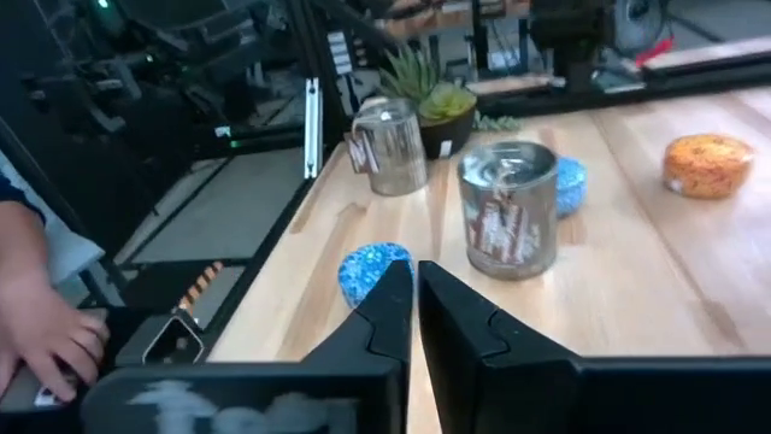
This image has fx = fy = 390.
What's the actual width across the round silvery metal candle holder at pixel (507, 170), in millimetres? 69 mm
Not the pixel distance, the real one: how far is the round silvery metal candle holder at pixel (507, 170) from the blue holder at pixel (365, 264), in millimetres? 134 mm
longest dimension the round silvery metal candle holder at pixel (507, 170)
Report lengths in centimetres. 11.1 cm
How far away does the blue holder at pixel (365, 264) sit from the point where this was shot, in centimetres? 31.6 cm
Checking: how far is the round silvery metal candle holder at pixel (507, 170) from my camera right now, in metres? 0.302 m
